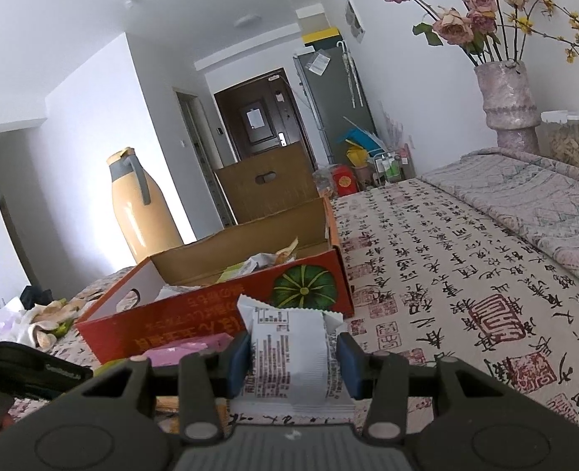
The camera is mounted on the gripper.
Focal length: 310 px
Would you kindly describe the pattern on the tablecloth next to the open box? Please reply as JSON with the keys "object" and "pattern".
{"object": "tablecloth", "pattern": "dark speckles with round motifs on a light background"}
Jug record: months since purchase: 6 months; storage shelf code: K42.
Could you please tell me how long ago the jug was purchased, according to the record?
6 months ago
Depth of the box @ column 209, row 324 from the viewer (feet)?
It's roughly 0.9 feet from the lens.
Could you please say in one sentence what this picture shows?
A black gripper is at a clear and white plastic packet on a cluttered table, with an open cardboard box, a jug and a vase of flowers behind it.
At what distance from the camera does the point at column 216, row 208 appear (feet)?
Estimated at 12.3 feet.
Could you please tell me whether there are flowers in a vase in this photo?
Yes, there are.
